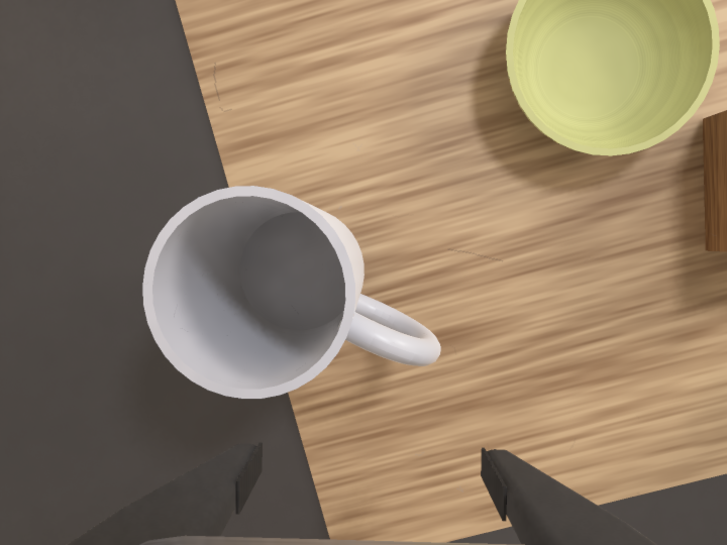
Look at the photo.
Question: How far is the mug at pixel <266, 295> from where the picture was taken?
Answer: The depth is 0.255m.

Question: Which would the camera see as farther away: the surface at <171, 307> or the surface at <507, 304>?
Answer: The surface at <507, 304>, by depth.

Question: Range to the bowl at pixel <611, 69>?
Answer: I'd say 0.243m.

Question: Work out how far the surface at <587, 337> is from the camera's viewpoint.
Answer: It's roughly 0.256m from the lens.

Question: Find the depth of the surface at <452, 23>.
Answer: It's roughly 0.247m from the lens.

Question: what depth is the surface at <617, 138> at
Answer: Looks like 0.233m.

Question: Not the pixel distance, the real one: how far is the bowl at pixel <611, 69> from the mug at pixel <266, 295>?
Answer: Best guess: 0.199m.

